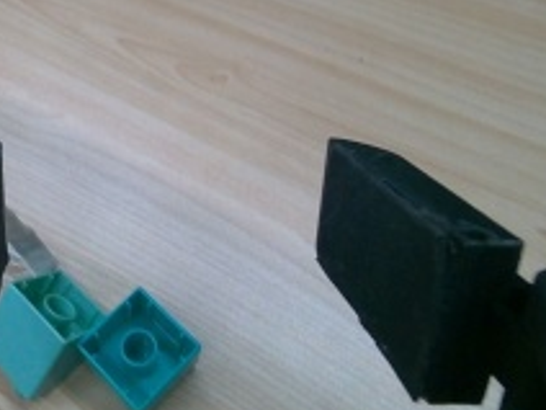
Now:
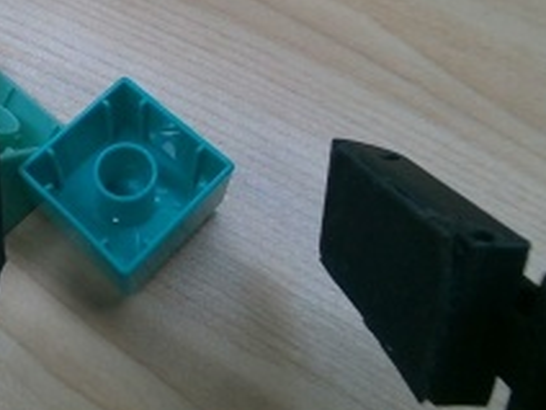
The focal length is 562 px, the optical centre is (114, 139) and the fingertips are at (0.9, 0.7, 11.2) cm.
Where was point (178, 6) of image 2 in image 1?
[175, 222]
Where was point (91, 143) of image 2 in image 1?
[119, 326]
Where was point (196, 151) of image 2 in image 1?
[179, 336]
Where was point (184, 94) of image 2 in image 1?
[177, 285]
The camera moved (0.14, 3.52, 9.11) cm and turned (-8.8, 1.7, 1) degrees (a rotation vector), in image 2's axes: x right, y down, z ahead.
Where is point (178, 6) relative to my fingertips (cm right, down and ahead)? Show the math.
Same point in image 1: (175, 222)
Lens distortion: small
Corrected for the turn = (175, 222) rotated by (8.8, -1.7, -1) degrees = (158, 134)
Parallax in y = 134 - 6 = 128 px
Pixels from centre = 134 - 139 = -5 px
Depth = (focal length × move down - pixels from centre × move ahead) / parallax = (562 × 3.52 - (-5) × 9.11) / 128 = (1978.24 - (-45.55)) / 128 = 2023.79 / 128 = 15.8 cm
Right of the camera = (x - centre x) × depth / focal length = (178 - 114) × 15.8 / 562 = 1.8 cm
Down from the camera = (y - centre y) × depth / focal length = (6 - 139) × 15.8 / 562 = -3.7 cm
From the fingertips = (right, down, depth) - fingertips = (1.8, -3.7, 15.8) - (0.9, 0.7, 11.2) = (0.9, -4.4, 4.6) cm
Between the fingers? no
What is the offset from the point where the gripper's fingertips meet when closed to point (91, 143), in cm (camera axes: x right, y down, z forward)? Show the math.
Same point in image 1: (119, 326)
Lens distortion: small
Corrected for the turn = (119, 326) rotated by (8.8, -1.7, -1) degrees = (105, 234)
Parallax in y = 234 - 143 = 91 px
Pixels from centre = 234 - 139 = 95 px
Depth = (focal length × move down - pixels from centre × move ahead) / parallax = (562 × 3.52 - 95 × 9.11) / 91 = (1978.24 - 865.45) / 91 = 1112.79 / 91 = 12.2 cm
Right of the camera = (x - centre x) × depth / focal length = (91 - 114) × 12.2 / 562 = -0.5 cm
Down from the camera = (y - centre y) × depth / focal length = (143 - 139) × 12.2 / 562 = 0.1 cm
From the fingertips = (right, down, depth) - fingertips = (-0.5, 0.1, 12.2) - (0.9, 0.7, 11.2) = (-1.4, -0.6, 1.0) cm
Between the fingers? maybe
